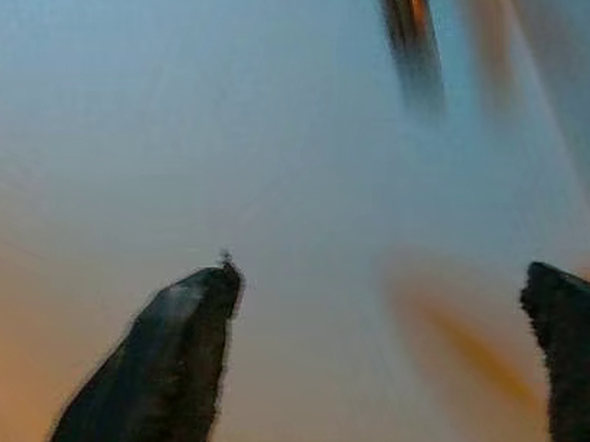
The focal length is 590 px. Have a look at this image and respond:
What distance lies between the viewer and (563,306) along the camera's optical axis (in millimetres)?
95

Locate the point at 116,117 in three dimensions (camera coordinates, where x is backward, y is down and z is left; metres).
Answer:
(-0.170, -0.030, 0.051)

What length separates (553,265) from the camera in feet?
0.378

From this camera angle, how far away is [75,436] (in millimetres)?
73

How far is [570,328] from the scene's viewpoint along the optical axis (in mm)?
91

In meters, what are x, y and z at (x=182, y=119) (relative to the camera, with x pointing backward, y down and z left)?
(-0.152, -0.026, 0.029)

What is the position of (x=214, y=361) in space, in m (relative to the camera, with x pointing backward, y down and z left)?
(-0.096, 0.023, 0.013)

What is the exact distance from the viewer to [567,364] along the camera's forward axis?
9.1 centimetres

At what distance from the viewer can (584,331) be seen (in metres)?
0.087

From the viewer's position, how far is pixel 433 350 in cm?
13.5

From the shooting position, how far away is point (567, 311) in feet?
0.305

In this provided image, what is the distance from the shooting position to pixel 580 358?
0.087 meters
